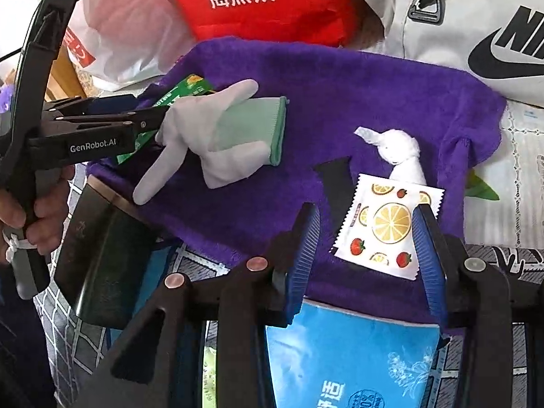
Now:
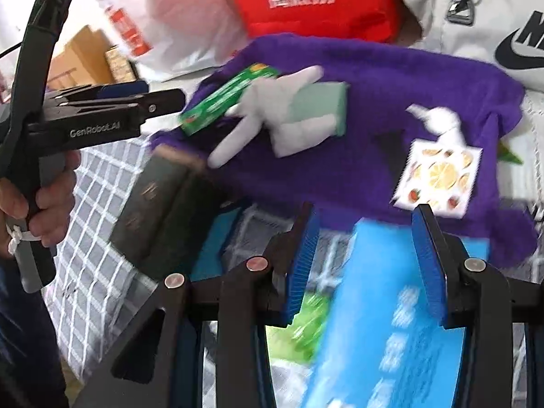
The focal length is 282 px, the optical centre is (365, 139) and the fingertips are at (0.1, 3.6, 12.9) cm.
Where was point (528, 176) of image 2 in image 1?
[505, 213]
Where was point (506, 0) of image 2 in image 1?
out of view
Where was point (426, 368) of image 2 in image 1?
out of view
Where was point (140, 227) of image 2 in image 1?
[76, 266]
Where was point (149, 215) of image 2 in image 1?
[82, 255]
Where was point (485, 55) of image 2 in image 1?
[457, 60]
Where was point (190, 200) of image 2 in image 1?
[120, 238]
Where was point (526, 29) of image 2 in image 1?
[509, 29]
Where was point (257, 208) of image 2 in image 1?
[186, 249]
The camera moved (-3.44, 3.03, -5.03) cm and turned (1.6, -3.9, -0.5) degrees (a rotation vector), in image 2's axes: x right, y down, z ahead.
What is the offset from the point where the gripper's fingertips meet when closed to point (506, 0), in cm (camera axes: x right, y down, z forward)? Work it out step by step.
Match in image 1: out of view, so can't triangulate
Depth ≈ 24.8 cm
Right of the camera ≈ 15.1 cm
Down from the camera ≈ -14.8 cm
Offset = (right, down, depth) - fingertips = (15.1, -14.8, 24.8) - (0.1, 3.6, 12.9) = (15.0, -18.4, 11.9) cm
Would the fingertips close on that exact spot? no
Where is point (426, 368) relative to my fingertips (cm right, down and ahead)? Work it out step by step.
Match in image 1: out of view, so can't triangulate
Depth ≈ 11.3 cm
Right of the camera ≈ 3.3 cm
Down from the camera ≈ 12.4 cm
Offset = (right, down, depth) - fingertips = (3.3, 12.4, 11.3) - (0.1, 3.6, 12.9) = (3.2, 8.8, -1.6) cm
Would the fingertips close on that exact spot? no
